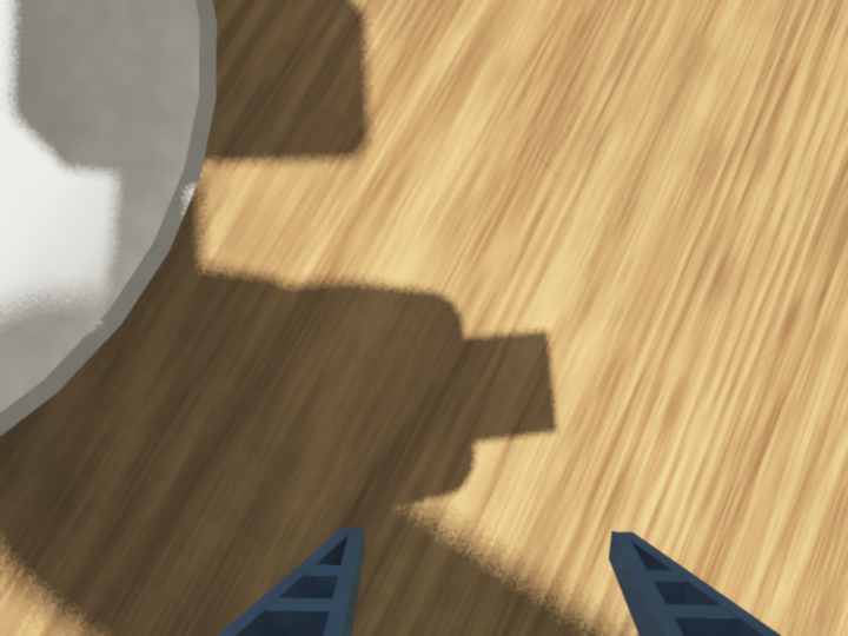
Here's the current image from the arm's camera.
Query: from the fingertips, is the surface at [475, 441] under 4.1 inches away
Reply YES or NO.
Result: YES.
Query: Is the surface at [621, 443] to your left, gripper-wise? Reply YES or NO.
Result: NO.
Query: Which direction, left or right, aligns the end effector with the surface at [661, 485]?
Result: Right.
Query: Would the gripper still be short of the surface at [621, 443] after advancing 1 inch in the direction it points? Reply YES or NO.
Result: YES.
